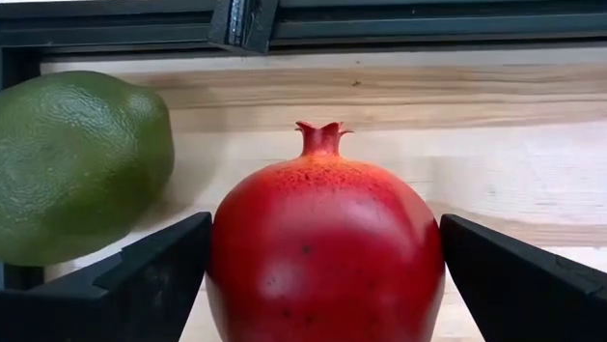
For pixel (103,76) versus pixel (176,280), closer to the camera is pixel (176,280).
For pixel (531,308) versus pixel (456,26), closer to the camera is pixel (531,308).
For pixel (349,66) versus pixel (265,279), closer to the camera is pixel (265,279).
